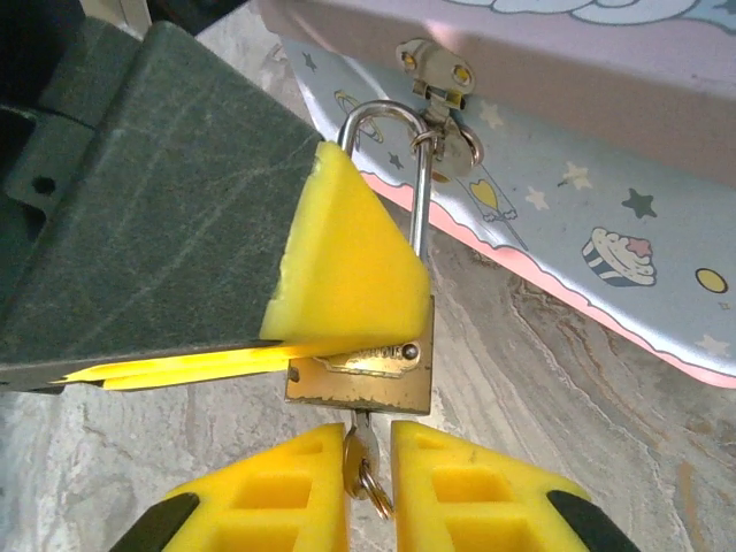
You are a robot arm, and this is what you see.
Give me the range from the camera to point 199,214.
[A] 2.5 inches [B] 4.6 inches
A

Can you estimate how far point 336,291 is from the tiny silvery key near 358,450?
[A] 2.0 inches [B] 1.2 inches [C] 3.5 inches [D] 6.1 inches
B

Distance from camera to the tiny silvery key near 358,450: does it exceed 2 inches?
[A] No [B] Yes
B

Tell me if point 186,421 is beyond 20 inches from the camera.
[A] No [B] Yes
A

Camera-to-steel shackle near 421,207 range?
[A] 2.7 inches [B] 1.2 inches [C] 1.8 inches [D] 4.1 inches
D

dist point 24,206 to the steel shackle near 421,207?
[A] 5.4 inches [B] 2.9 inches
B

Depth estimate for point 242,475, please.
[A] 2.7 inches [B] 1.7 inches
A

